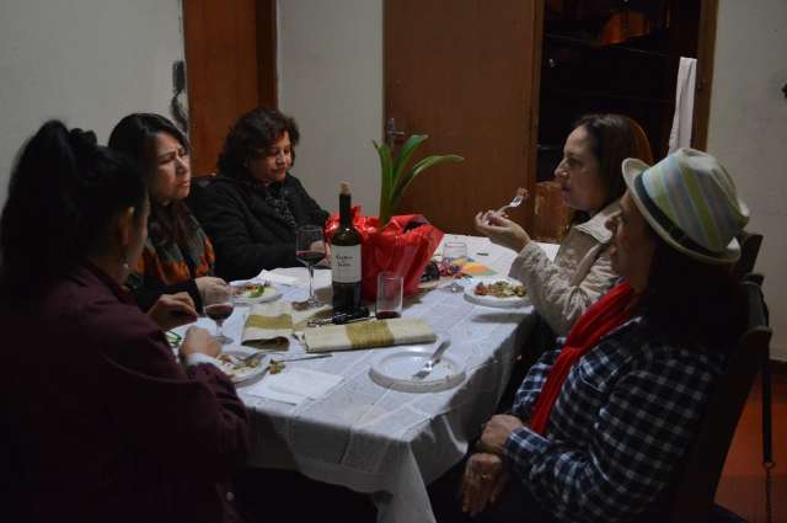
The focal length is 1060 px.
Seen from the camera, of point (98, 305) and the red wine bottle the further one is the red wine bottle.
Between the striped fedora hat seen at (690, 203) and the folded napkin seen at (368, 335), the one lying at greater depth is the folded napkin.
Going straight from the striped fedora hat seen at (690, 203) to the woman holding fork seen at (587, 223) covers 75 centimetres.
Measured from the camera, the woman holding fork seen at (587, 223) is 294 centimetres away.
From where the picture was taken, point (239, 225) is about 375 centimetres away.
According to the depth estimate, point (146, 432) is 199 centimetres from the camera.
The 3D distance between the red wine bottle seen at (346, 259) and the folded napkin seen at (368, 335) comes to 25 centimetres.
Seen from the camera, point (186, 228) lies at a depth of 333 centimetres.
